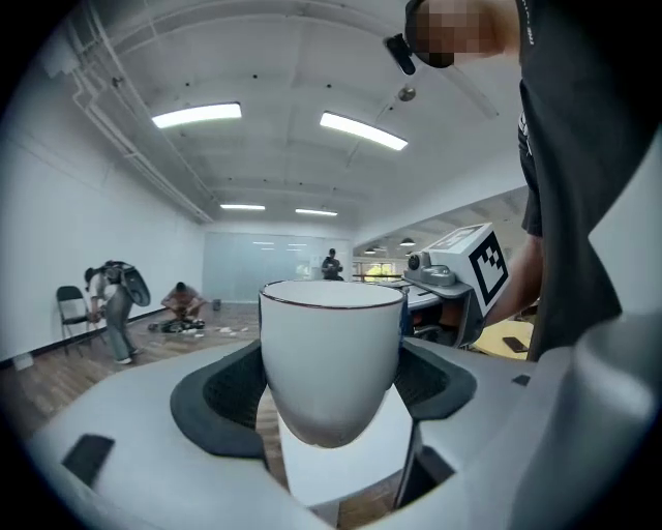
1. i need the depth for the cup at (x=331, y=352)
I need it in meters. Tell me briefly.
The cup at (x=331, y=352) has a depth from the camera of 0.053 m.
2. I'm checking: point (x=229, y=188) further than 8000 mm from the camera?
no
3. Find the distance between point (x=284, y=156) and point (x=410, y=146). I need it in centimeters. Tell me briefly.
From point (x=284, y=156) to point (x=410, y=146) it is 286.8 cm.
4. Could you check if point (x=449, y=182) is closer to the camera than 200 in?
yes
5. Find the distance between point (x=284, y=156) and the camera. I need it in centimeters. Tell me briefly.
Measured from the camera, point (x=284, y=156) is 323.7 cm away.
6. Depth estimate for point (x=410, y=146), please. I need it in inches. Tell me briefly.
Looking through the camera, point (x=410, y=146) is about 105.5 in away.
